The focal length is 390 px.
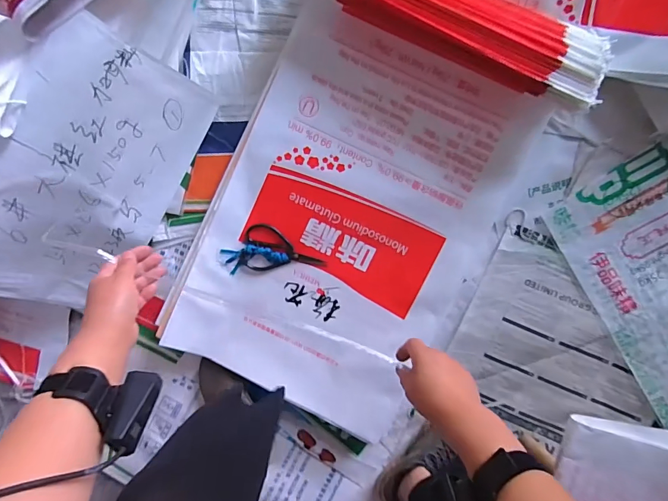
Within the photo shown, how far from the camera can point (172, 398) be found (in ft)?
3.00

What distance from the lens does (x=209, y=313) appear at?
827 millimetres

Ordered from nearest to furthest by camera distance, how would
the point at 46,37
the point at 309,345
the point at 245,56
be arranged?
the point at 46,37, the point at 245,56, the point at 309,345

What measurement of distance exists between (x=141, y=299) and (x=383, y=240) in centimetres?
46.5

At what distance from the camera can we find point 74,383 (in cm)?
36.5

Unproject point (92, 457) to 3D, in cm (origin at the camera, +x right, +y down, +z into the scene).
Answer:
(-21.3, 18.1, 34.8)

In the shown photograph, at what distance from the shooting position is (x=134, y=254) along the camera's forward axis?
0.52m

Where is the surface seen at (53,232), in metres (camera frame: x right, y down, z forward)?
(-0.534, -0.035, 0.719)

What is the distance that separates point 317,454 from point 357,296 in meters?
0.39

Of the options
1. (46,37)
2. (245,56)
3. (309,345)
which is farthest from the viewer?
(309,345)

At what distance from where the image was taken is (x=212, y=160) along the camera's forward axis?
810 mm

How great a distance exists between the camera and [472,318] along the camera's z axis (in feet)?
2.84

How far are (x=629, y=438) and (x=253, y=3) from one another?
1074mm

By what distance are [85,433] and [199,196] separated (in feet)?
1.86

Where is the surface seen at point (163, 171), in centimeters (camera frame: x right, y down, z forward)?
(-34.9, -16.2, 77.7)

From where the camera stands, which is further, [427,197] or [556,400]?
[556,400]

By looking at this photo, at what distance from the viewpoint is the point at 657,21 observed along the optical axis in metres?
0.69

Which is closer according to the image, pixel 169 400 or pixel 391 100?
pixel 391 100

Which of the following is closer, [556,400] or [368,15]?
[368,15]

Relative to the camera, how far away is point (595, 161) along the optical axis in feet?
2.62

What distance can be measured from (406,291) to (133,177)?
1.937 feet

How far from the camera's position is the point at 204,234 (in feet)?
2.61

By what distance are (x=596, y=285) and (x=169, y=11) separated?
0.99 meters
